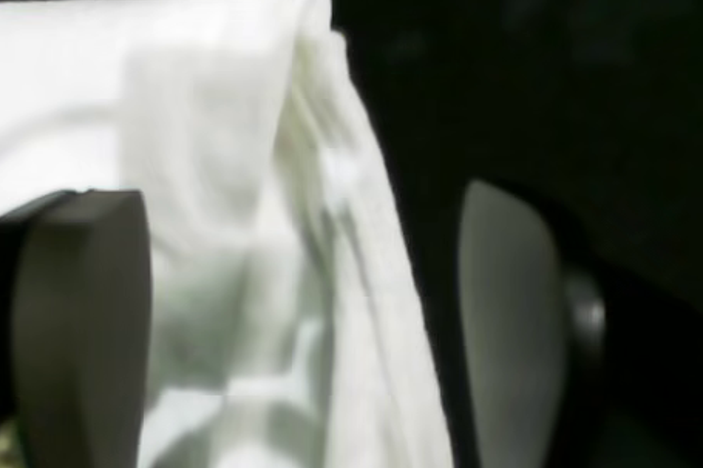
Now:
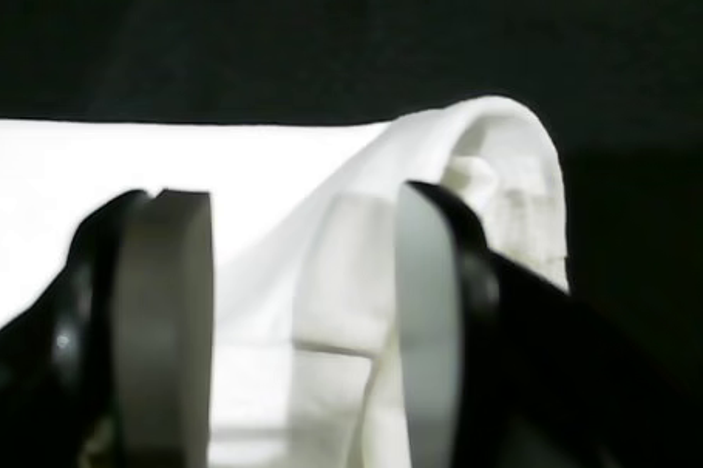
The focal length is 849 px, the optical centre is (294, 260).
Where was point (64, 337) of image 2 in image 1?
on the gripper
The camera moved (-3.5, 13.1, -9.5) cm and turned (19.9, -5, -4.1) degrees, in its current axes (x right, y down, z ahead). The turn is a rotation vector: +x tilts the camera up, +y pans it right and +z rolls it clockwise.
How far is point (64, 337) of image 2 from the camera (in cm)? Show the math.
Same point in image 1: it moves with the camera, so can't triangulate
Depth by eye ≈ 7.9 cm
